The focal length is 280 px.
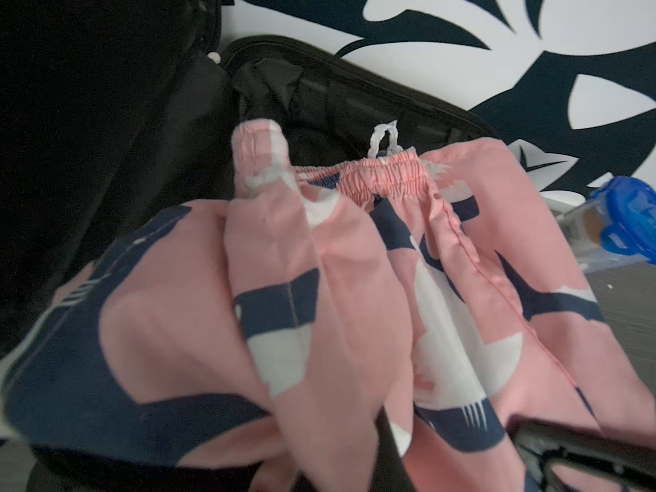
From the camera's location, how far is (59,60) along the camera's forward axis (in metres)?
0.179

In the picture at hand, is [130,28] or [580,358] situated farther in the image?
[130,28]

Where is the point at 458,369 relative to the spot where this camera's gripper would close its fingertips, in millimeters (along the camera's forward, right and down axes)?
(17, 48, 0)

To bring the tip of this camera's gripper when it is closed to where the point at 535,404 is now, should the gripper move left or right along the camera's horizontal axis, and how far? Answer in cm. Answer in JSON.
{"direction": "right", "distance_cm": 8.3}

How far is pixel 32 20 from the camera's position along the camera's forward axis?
0.538 ft

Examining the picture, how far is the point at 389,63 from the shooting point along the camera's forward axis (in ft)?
1.039

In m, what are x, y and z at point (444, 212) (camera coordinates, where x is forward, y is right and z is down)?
(0.150, 0.066, -0.018)

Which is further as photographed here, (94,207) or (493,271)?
(94,207)

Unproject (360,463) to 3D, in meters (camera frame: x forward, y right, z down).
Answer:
(0.063, 0.008, 0.046)

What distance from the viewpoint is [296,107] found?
323mm

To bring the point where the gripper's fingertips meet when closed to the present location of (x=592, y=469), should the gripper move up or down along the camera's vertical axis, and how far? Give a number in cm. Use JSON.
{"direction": "down", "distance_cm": 3.4}

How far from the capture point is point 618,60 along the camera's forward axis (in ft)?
0.891

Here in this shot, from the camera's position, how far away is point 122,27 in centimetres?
20.9

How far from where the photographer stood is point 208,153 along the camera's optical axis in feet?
0.880

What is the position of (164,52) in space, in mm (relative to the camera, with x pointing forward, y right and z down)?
(244, -141, -157)

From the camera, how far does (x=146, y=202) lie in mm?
222

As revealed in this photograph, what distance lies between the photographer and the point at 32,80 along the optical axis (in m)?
0.168

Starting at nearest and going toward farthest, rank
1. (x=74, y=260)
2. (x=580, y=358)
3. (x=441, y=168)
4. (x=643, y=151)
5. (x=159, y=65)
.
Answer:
(x=580, y=358)
(x=441, y=168)
(x=74, y=260)
(x=159, y=65)
(x=643, y=151)

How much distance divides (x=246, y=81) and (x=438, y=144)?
0.234 meters

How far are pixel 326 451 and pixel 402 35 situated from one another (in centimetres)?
35.3

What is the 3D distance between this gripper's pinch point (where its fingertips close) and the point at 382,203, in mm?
92

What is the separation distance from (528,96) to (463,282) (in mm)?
325

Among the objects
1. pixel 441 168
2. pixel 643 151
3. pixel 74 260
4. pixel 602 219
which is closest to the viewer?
pixel 441 168

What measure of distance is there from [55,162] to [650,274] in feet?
2.541

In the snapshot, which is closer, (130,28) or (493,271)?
(493,271)

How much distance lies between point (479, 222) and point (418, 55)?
0.244 meters

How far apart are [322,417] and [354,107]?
319 mm
